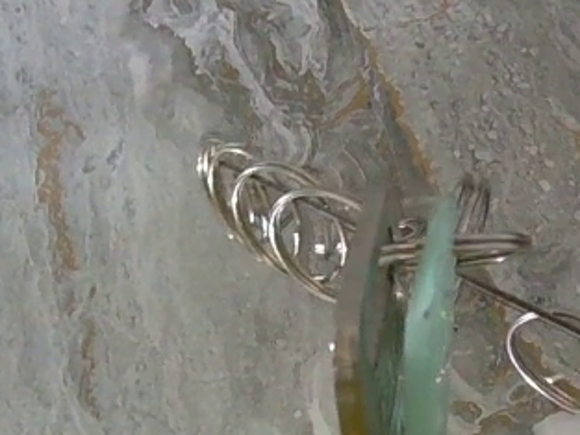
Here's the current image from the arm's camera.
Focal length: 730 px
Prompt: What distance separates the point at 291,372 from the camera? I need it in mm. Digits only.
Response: 247

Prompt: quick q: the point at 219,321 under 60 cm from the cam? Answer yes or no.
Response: Yes.

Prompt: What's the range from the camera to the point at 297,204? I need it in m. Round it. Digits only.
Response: 0.26

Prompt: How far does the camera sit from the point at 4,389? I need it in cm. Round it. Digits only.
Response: 28

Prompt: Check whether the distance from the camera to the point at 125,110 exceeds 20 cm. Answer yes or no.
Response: Yes.

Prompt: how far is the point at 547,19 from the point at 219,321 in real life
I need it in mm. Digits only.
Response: 153

